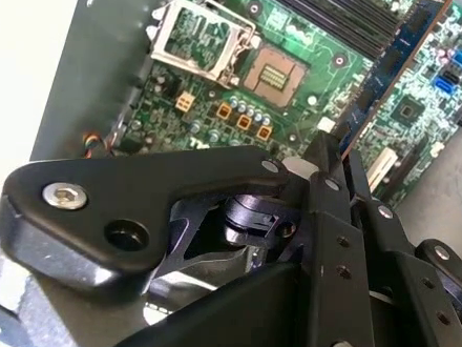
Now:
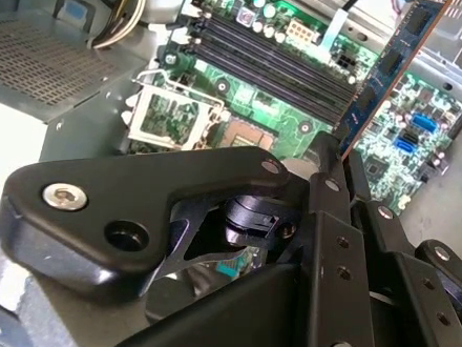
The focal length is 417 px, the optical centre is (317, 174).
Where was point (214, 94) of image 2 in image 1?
[246, 16]
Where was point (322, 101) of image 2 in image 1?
[361, 30]
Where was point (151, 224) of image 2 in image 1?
on the gripper
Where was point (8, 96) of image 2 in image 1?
out of view
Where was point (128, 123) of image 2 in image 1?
[153, 39]
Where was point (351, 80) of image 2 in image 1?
[394, 7]
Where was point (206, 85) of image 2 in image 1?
[237, 6]
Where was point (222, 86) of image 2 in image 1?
[254, 8]
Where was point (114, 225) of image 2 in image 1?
on the gripper
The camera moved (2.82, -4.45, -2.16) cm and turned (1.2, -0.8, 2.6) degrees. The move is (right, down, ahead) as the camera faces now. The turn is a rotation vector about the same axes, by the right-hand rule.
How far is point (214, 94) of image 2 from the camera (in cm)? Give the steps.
Same point in image 1: (246, 16)
Lens distortion: small
Without the rotation = (246, 16) rotated by (-1.2, 0.8, -2.6) degrees = (246, 29)
Disparity in y = 29 - 94 = -65 px
Pixels from centre = 29 - 174 = -145 px
Depth = (focal length * move down - pixels from centre * move ahead) / disparity = (417 * (-4.45) - (-145) * (-2.16)) / (-65) = (-1855.65 - 313.2) / (-65) = -2168.85 / (-65) = 33.4 cm
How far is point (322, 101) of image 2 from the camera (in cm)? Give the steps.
Same point in image 1: (361, 30)
Lens distortion: small
Without the rotation = (361, 30) rotated by (-1.2, 0.8, -2.6) degrees = (360, 38)
Disparity in y = 38 - 101 = -63 px
Pixels from centre = 38 - 174 = -136 px
Depth = (focal length * move down - pixels from centre * move ahead) / disparity = (417 * (-4.45) - (-136) * (-2.16)) / (-63) = (-1855.65 - 293.76) / (-63) = -2149.41 / (-63) = 34.1 cm
